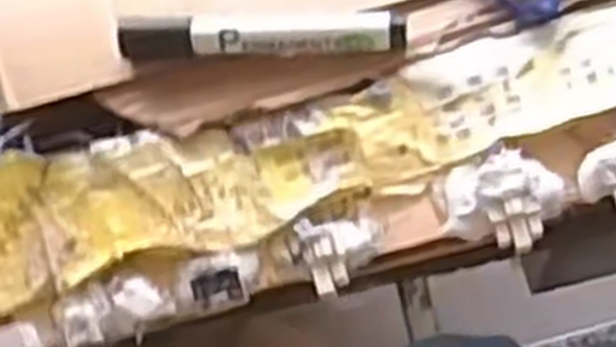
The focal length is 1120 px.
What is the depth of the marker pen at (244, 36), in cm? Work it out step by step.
Opposite edges: (118, 40), (406, 31)
Actual size across the view: about 13.3 cm
Apparent size = sqrt((406 - 118)^2 + (40 - 31)^2) = 288 px
Distance from the camera = focal length * actual size / apparent size = 1120 * 13.3 / 288 = 51.7 cm
